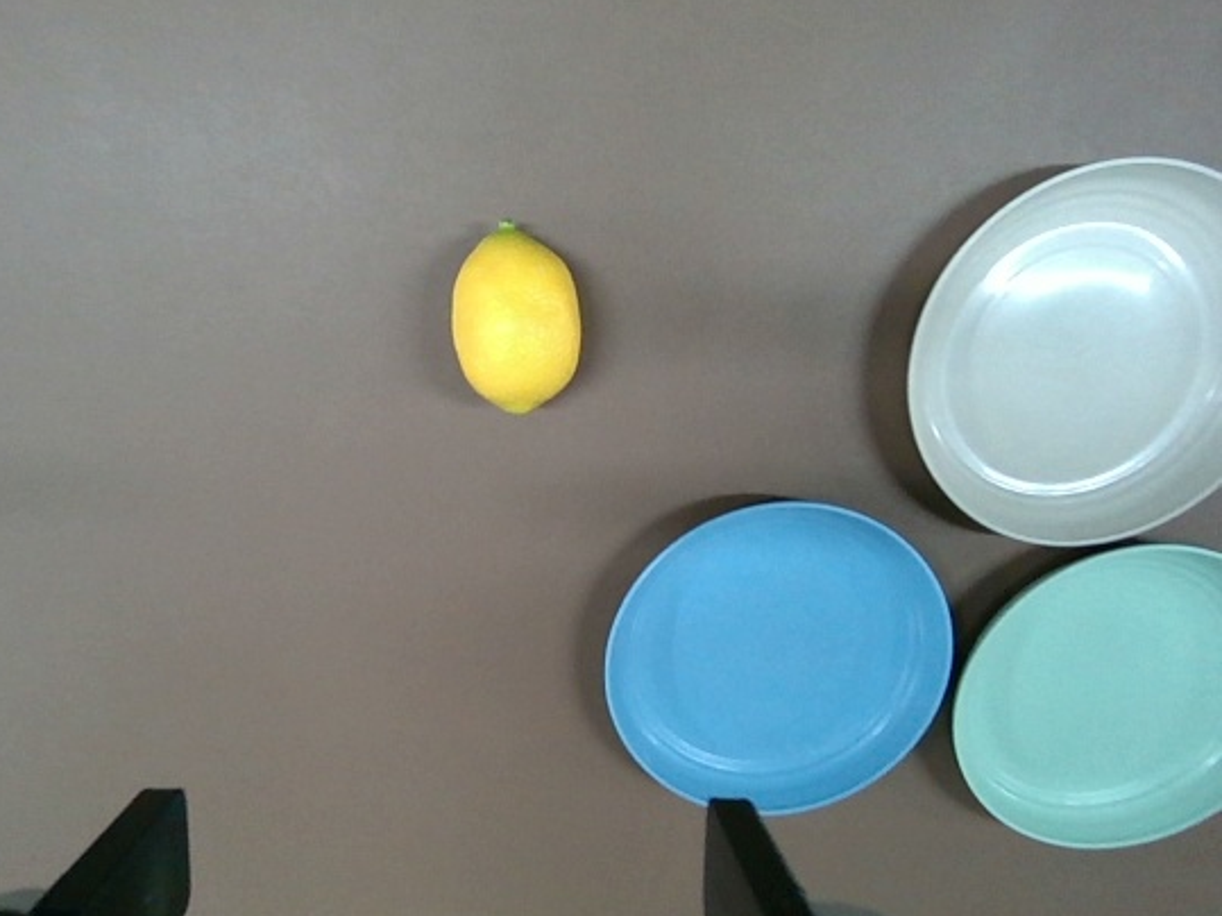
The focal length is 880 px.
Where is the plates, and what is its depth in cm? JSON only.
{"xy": [1075, 352], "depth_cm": 46.4}
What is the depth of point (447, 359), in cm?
48.0
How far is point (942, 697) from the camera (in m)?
0.534
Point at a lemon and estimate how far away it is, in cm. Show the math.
Pixel: (515, 323)
Endpoints: (515, 225), (515, 411)
Apparent size = 411 - 225 = 186 px
True size: about 9.2 cm
Depth = focal length * true size / apparent size = 880 * 9.2 / 186 = 43.5 cm
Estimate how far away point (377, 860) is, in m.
0.577
